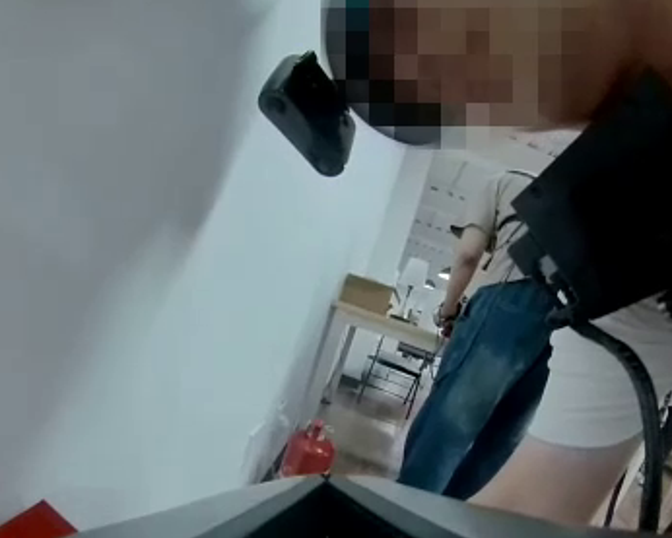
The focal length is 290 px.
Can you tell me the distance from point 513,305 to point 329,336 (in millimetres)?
639

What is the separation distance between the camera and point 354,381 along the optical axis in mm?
2377

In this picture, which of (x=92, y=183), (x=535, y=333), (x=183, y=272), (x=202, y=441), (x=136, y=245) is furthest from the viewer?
(x=535, y=333)

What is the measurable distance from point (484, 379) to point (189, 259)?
668 mm

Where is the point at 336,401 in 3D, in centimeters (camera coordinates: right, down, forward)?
(0.6, 96.3, 199.3)

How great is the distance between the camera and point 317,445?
59.7 cm

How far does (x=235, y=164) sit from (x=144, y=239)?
122 millimetres

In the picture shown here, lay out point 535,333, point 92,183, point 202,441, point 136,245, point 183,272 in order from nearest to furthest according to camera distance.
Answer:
1. point 92,183
2. point 136,245
3. point 183,272
4. point 202,441
5. point 535,333

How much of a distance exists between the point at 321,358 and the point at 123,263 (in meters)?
0.945

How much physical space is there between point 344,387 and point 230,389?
6.765 feet

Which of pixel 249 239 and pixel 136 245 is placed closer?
pixel 136 245

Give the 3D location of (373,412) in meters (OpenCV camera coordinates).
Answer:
(0.278, 1.030, 1.929)

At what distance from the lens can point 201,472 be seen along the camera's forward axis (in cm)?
33.7

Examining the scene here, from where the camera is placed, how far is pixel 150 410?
0.224 m

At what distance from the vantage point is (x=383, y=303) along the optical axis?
3.784ft

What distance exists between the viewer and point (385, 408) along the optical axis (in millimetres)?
2030

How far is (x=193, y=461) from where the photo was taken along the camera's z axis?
0.311 m

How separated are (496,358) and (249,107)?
26.62 inches

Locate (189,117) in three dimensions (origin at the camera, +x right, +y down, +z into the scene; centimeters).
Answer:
(-10.5, -11.5, 20.1)

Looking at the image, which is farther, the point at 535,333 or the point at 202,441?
the point at 535,333

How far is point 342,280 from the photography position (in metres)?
1.117

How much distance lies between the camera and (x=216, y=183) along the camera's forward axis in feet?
0.846
